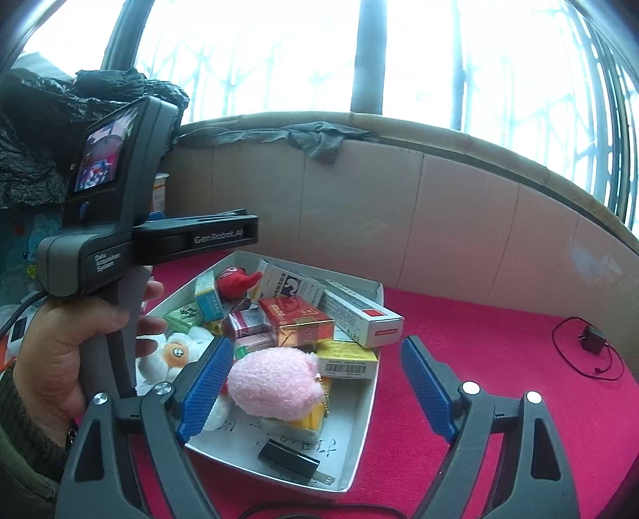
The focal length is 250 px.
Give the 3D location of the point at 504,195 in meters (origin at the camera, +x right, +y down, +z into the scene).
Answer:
(0.335, -0.133, 0.329)

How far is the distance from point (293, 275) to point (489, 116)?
66.9cm

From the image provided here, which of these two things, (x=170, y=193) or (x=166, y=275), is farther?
(x=170, y=193)

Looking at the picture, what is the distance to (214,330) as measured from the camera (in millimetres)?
258

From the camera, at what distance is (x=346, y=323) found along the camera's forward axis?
0.26 m

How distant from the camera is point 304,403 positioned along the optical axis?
155mm

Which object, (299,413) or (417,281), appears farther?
(417,281)

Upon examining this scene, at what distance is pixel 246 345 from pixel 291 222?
0.926ft

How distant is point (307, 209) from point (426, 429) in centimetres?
38.1

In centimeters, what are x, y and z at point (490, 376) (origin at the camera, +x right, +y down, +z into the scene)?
(23.3, 14.3, 24.7)

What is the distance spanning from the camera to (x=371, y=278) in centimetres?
45.3

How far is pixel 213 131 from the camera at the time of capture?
1.325 ft

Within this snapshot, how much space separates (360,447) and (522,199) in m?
0.47

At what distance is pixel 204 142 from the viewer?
414 millimetres

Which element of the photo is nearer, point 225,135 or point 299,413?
point 299,413

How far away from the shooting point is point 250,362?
177mm

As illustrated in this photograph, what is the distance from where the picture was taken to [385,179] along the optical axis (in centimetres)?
37.8

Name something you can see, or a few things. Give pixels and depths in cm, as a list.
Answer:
- pink plush [275, 383]: 15.9 cm
